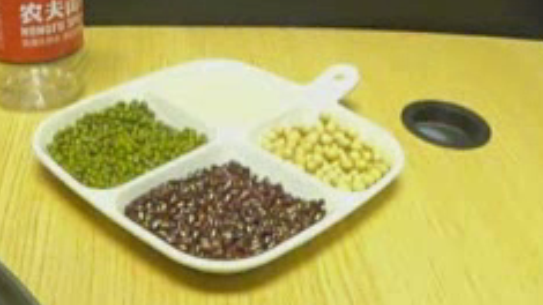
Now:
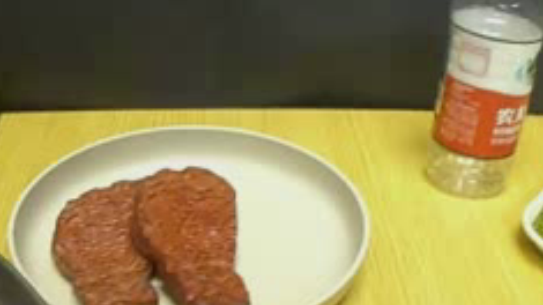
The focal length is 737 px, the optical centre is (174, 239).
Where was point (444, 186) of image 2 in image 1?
[3, 99]
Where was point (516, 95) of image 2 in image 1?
out of view
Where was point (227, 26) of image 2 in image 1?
out of view
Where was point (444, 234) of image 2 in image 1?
out of view
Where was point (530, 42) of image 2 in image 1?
out of view
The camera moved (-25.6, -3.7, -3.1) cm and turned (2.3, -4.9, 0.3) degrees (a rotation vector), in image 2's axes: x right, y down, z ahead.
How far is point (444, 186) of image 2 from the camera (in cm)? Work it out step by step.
Match in image 1: (3, 99)
Lens distortion: too large to triangulate
Estimated depth ≈ 47.8 cm
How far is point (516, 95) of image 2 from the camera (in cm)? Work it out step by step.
Match in image 1: out of view, so can't triangulate
Estimated depth ≈ 42.2 cm
